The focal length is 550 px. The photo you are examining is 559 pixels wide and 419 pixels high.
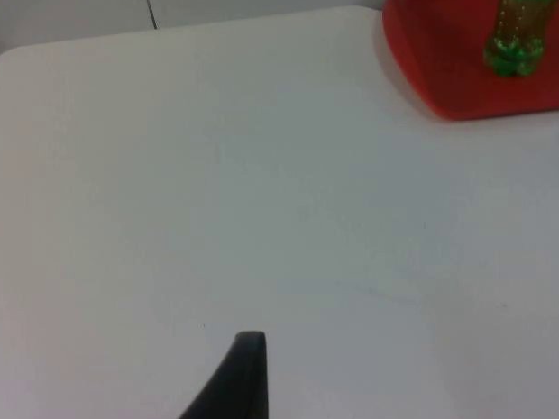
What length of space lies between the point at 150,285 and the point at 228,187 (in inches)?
4.99

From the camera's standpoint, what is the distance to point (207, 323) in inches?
17.59

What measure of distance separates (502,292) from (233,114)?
1.099ft

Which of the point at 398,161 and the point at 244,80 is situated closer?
the point at 398,161

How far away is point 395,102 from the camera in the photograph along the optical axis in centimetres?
61.4

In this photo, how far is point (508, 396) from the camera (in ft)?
1.294

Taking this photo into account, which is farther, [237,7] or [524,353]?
[237,7]

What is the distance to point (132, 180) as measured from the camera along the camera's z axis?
0.560m

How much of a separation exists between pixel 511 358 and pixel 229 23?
0.540 metres

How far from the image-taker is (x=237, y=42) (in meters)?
0.711

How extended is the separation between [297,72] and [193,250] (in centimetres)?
27.7

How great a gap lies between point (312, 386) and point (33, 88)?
498 millimetres

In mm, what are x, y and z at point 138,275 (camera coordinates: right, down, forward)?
(-123, 57, 482)

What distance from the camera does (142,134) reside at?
60.5cm

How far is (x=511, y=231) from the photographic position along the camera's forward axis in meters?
0.489

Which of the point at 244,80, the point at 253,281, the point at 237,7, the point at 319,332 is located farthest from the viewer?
the point at 237,7

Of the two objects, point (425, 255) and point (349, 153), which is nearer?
point (425, 255)

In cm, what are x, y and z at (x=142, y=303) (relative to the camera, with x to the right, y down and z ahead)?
(-11.5, 7.9, 46.3)

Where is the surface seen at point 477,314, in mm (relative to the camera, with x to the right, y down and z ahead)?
(156, 83, 438)

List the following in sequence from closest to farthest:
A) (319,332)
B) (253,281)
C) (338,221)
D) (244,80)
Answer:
(319,332), (253,281), (338,221), (244,80)

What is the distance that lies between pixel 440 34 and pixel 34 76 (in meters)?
0.501

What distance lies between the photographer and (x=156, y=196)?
0.543 meters

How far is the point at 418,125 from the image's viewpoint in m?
0.587
